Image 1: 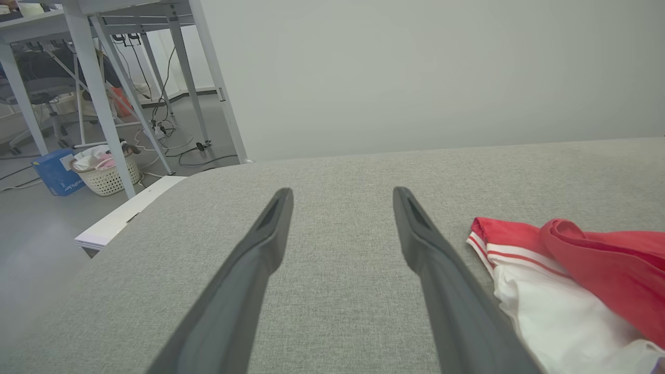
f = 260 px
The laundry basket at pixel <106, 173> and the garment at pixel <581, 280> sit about 64.9 inches from each other.
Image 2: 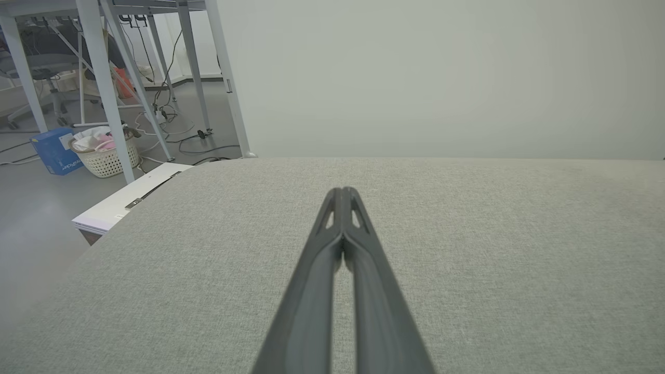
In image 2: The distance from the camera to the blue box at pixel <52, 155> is 50.2 inches.
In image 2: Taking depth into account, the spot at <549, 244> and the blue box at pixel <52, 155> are 79.1 inches apart.
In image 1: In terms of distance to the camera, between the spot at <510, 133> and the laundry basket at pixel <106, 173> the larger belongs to the laundry basket at pixel <106, 173>.
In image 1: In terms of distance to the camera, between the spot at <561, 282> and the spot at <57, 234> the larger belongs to the spot at <57, 234>.
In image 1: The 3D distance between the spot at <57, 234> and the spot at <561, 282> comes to 64.9 inches.
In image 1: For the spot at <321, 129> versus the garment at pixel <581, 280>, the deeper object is the spot at <321, 129>.
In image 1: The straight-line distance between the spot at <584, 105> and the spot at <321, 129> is 25.4 inches.
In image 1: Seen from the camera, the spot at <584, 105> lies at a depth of 22.9 inches.
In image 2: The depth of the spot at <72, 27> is 65.0 inches.
